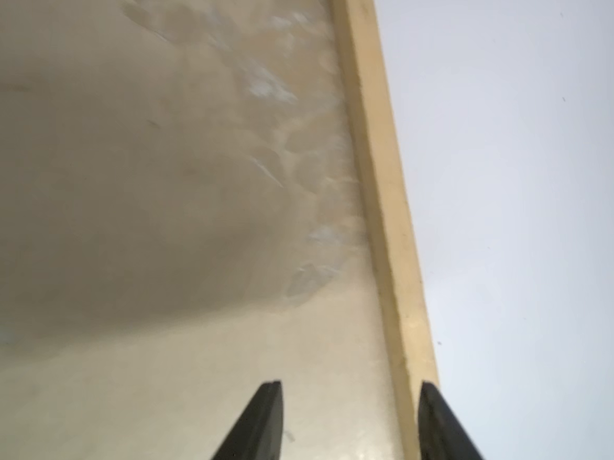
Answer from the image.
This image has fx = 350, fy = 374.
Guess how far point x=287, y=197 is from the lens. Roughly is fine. About 17 cm.
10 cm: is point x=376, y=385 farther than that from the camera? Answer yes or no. yes
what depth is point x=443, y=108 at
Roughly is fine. About 19 cm from the camera.
